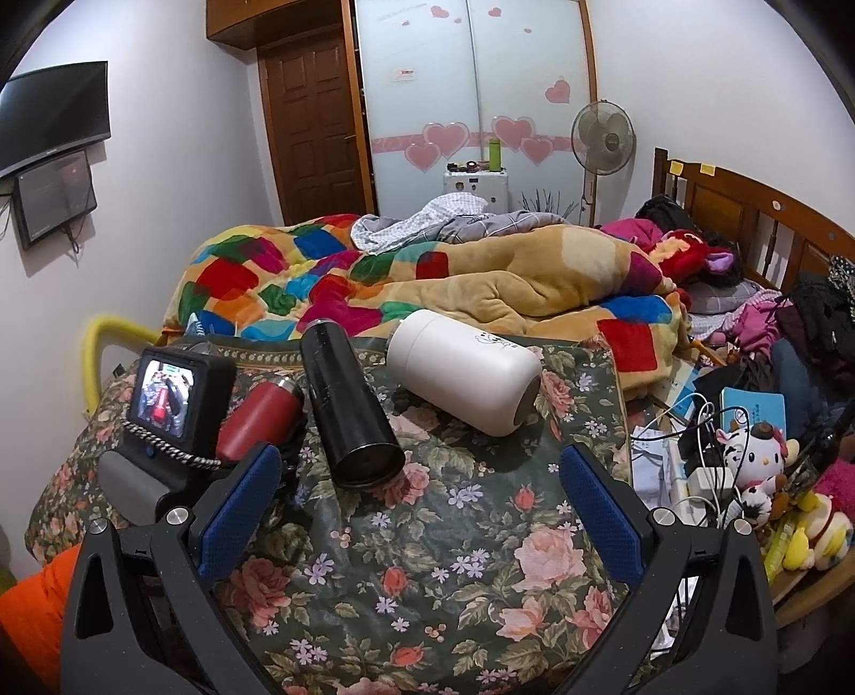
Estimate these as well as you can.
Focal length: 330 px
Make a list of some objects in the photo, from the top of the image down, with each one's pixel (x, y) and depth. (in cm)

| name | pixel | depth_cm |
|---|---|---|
| green bottle | [494, 143] | 148.8 |
| colorful patchwork blanket | [566, 282] | 58.8 |
| white bottle | [489, 382] | 25.5 |
| blue book | [673, 391] | 53.9 |
| black device with screen | [181, 398] | 15.1 |
| red bottle | [271, 412] | 27.9 |
| black tumbler | [361, 447] | 23.3 |

